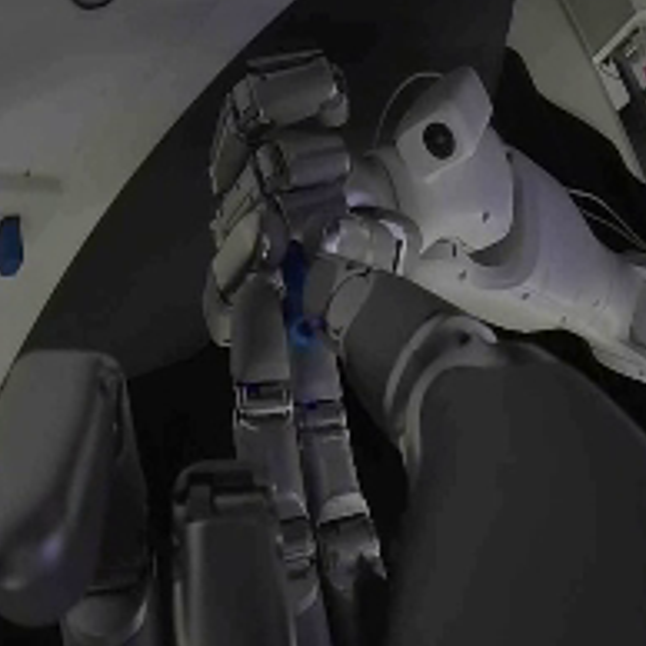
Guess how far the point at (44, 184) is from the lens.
The point at (44, 184) has a depth from the camera of 22 cm.
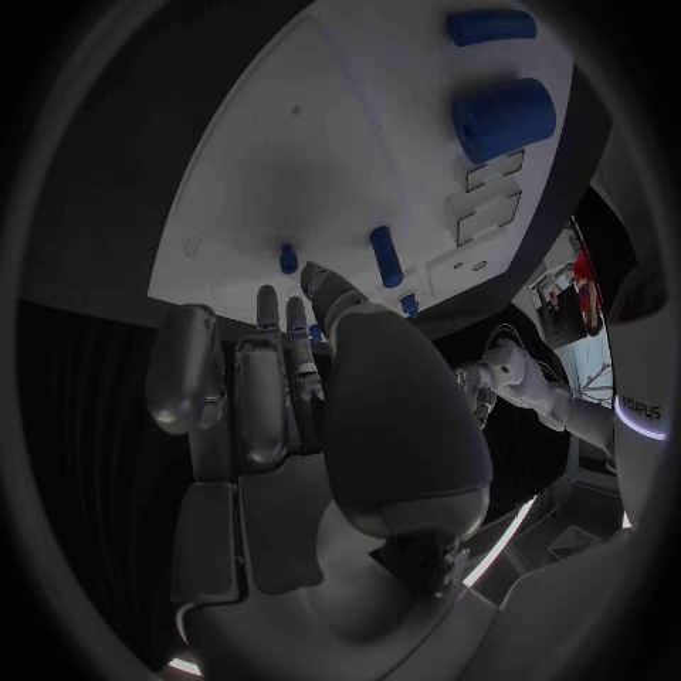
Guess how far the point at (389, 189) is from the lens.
The point at (389, 189) has a depth from the camera of 11 cm.
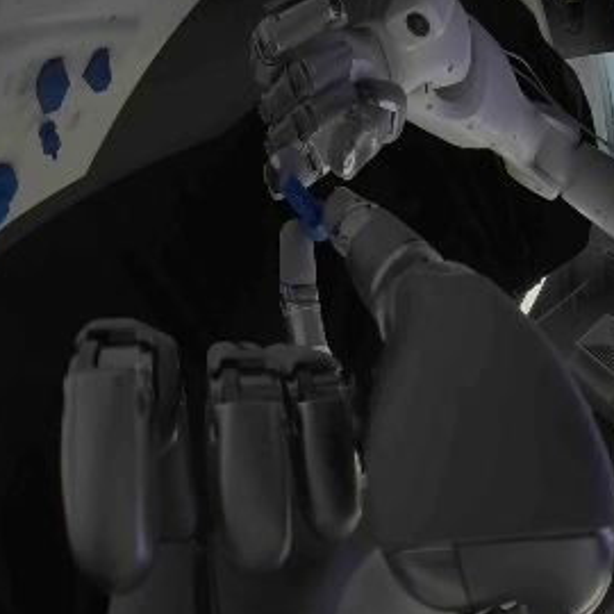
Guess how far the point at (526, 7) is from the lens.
The point at (526, 7) has a depth from the camera of 84 cm.
